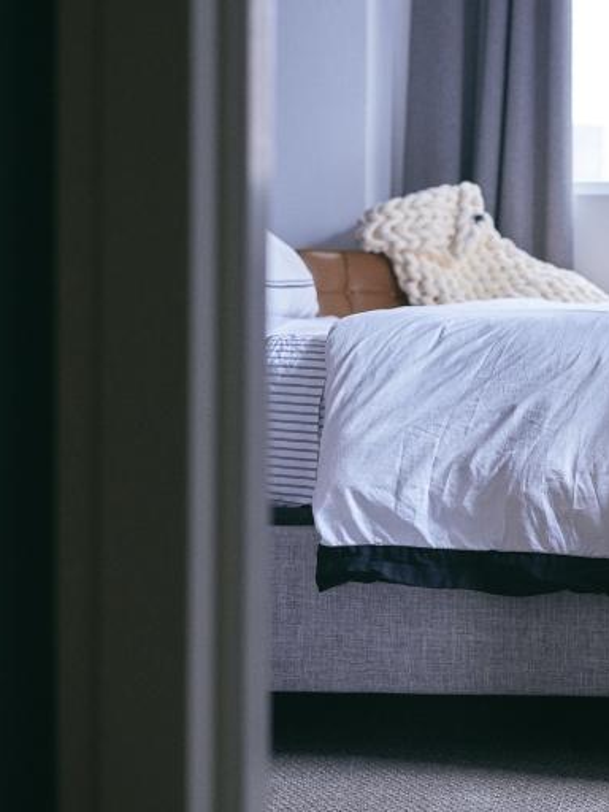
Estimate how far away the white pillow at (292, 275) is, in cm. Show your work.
Endpoints: (271, 231), (271, 330)
Actual size ≈ 19.3 cm
Apparent size = 330 − 231 = 99 px
Focal length ≈ 2340 px
Distance = focal length × actual size / apparent size = 2340 × 19.3 / 99 = 456.2 cm
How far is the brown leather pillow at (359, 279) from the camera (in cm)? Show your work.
Endpoints: (299, 252), (405, 302)
Actual size ≈ 27.2 cm
Apparent size = √((405 − 299)² + (302 − 252)²) = 117 px
Distance = focal length × actual size / apparent size = 2340 × 27.2 / 117 = 544.0 cm
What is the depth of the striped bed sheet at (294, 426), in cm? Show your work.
Endpoints: (300, 322), (284, 508)
Actual size ≈ 29.6 cm
Apparent size = √((300 − 284)² + (508 − 322)²) = 187 px
Distance = focal length × actual size / apparent size = 2340 × 29.6 / 187 = 370.4 cm
